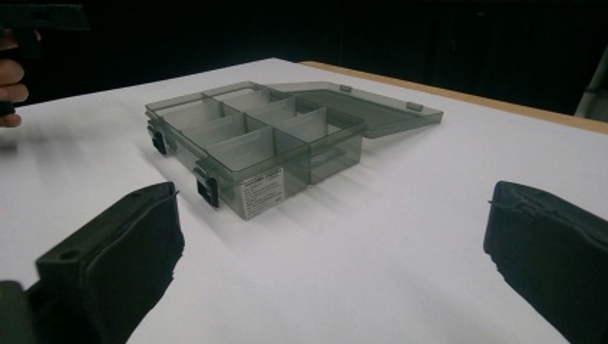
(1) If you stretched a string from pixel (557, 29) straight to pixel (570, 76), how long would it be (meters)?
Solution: ~0.204 meters.
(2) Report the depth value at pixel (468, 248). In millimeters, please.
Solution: ~198 millimeters.
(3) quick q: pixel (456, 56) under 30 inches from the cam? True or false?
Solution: False.
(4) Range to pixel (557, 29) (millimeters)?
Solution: ~1174 millimeters.
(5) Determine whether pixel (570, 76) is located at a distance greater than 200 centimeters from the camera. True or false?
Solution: False.
